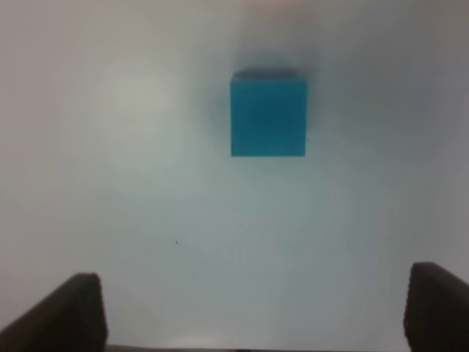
Query: Give your best guess for how wide the blue cube @ [269, 114] is. Give it in inches. Number only.
Result: 1.5
